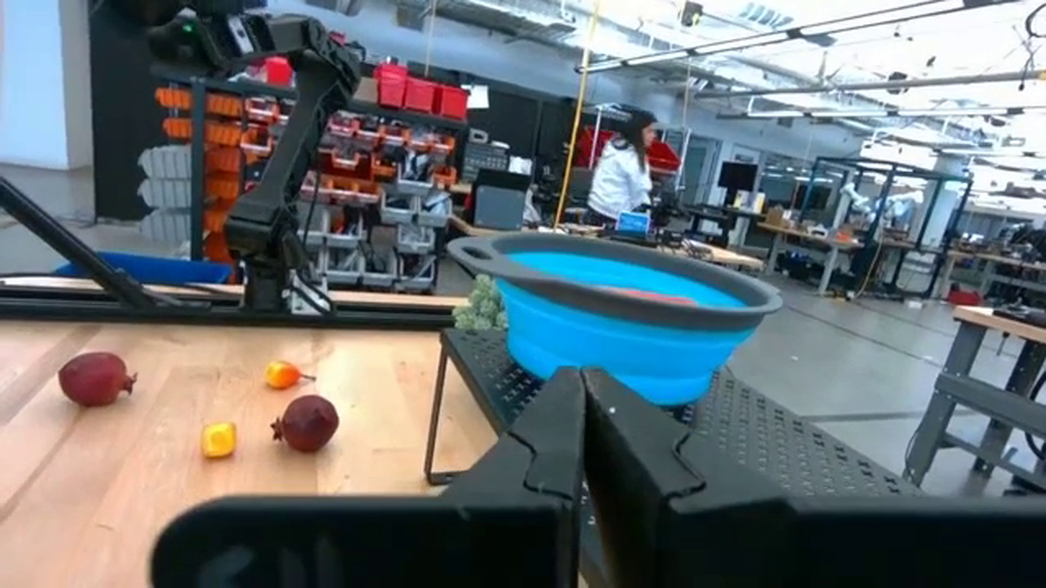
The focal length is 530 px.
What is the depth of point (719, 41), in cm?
529.1
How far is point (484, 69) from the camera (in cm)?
529.8
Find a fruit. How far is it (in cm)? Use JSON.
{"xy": [92, 376], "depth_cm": 46.6}
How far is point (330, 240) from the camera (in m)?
2.32
